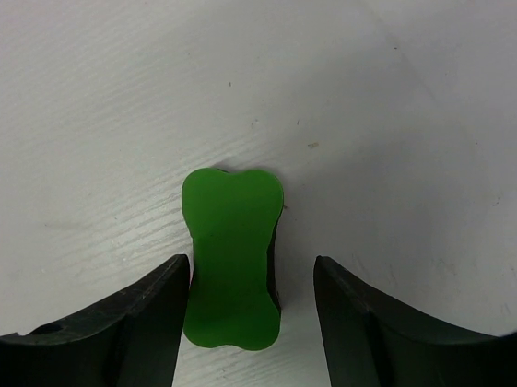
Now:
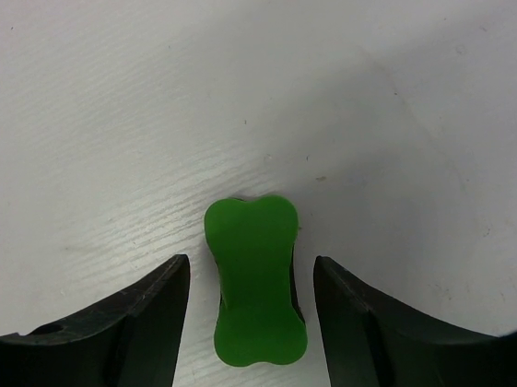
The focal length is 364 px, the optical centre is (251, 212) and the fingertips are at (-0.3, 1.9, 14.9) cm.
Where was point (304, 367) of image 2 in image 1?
[297, 348]
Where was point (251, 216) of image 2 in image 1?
[232, 190]
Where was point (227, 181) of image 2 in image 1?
[211, 150]
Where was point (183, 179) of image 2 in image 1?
[165, 149]
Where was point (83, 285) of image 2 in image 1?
[64, 263]
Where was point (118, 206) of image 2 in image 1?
[98, 180]
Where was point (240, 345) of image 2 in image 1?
[210, 328]
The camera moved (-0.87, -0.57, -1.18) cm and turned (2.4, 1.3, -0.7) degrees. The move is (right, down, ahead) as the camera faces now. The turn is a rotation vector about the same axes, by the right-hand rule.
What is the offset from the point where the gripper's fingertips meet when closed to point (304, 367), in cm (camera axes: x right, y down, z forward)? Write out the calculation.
Match in image 1: (297, 348)
Lens distortion: small
Corrected for the turn = (297, 348) rotated by (-2.4, -1.3, 0.7) degrees = (288, 366)
Parallax in x = 288 − 304 = -16 px
Pixels from centre = 288 − 251 = 37 px
Depth = (focal length × move right − pixels from centre × move ahead) / parallax = (364 × (-0.87) − 37 × (-1.18)) / (-16) = (-316.68 − (-43.66)) / (-16) = -273.02 / (-16) = 17.1 cm
Right of the camera = (x − centre x) × depth / focal length = (304 − 251) × 17.1 / 364 = 2.5 cm
Down from the camera = (y − centre y) × depth / focal length = (367 − 212) × 17.1 / 364 = 7.3 cm
Offset = (right, down, depth) − fingertips = (2.5, 7.3, 17.1) − (-0.3, 1.9, 14.9) = (2.8, 5.4, 2.2) cm
Would the fingertips close on that exact spot? no
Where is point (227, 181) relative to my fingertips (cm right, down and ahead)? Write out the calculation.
Match in image 1: (211, 150)
Lens distortion: small
Corrected for the turn = (211, 150) rotated by (-2.4, -1.3, 0.7) degrees = (204, 165)
Parallax in x = 204 − 227 = -23 px
Pixels from centre = 204 − 251 = -47 px
Depth = (focal length × move right − pixels from centre × move ahead) / parallax = (364 × (-0.87) − (-47) × (-1.18)) / (-23) = (-316.68 − 55.46) / (-23) = -372.14 / (-23) = 16.2 cm
Right of the camera = (x − centre x) × depth / focal length = (227 − 251) × 16.2 / 364 = -1.1 cm
Down from the camera = (y − centre y) × depth / focal length = (181 − 212) × 16.2 / 364 = -1.4 cm
Offset = (right, down, depth) − fingertips = (-1.1, -1.4, 16.2) − (-0.3, 1.9, 14.9) = (-0.8, -3.3, 1.3) cm
Would the fingertips close on that exact spot? no
